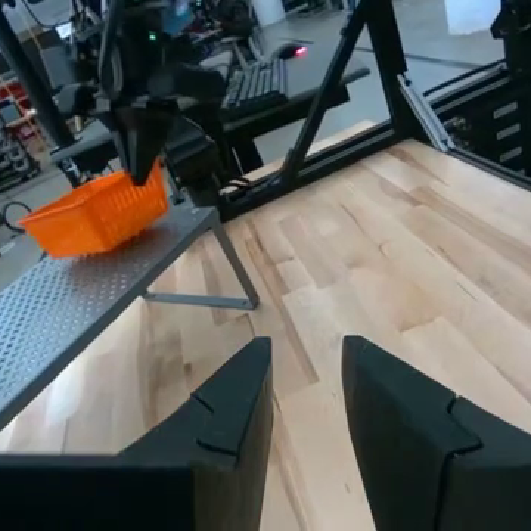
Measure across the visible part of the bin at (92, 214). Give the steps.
Physical size ≈ 14.4 cm
Edge pixels: (42, 248), (164, 179)
Size in the image = √((164 - 42)² + (248 - 179)²) = 140 px
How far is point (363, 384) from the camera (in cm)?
8.8
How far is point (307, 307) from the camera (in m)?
0.54
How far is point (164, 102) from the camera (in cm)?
44.3
